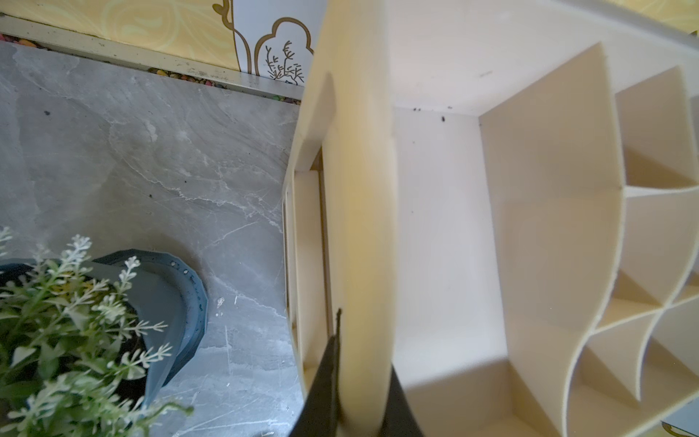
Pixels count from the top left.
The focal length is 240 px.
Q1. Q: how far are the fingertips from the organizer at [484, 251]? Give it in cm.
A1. 10.9

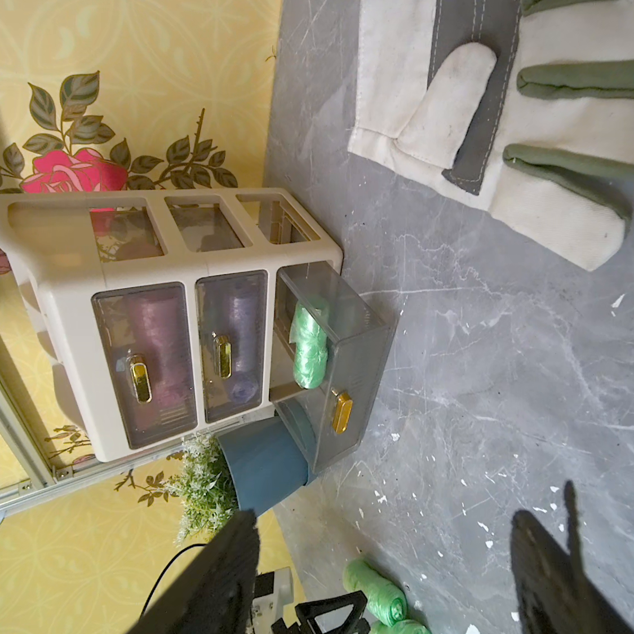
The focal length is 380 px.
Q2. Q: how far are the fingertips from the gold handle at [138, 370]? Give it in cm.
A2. 32.7

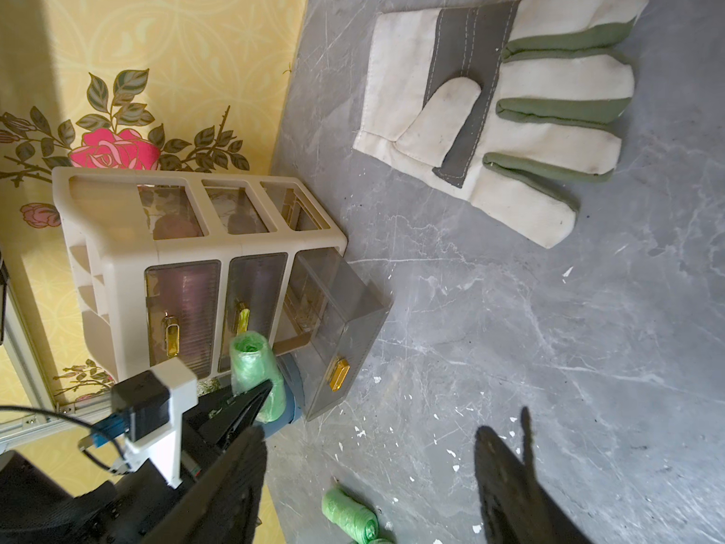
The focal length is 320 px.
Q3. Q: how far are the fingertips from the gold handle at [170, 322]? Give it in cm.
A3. 33.2

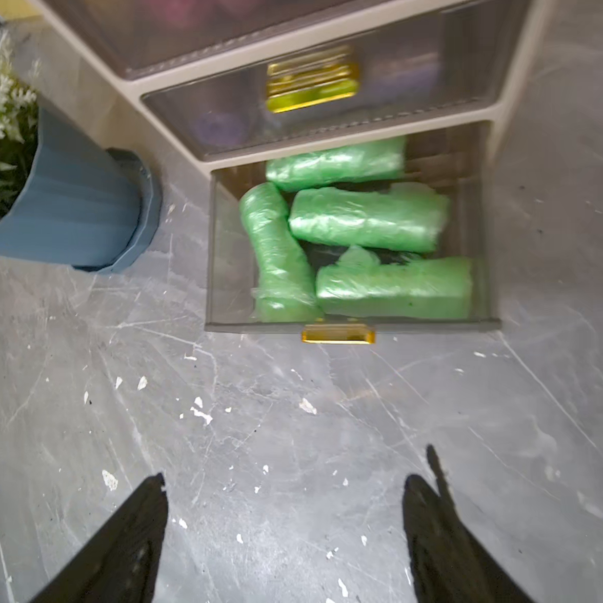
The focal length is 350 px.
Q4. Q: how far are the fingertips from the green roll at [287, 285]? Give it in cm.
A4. 16.3

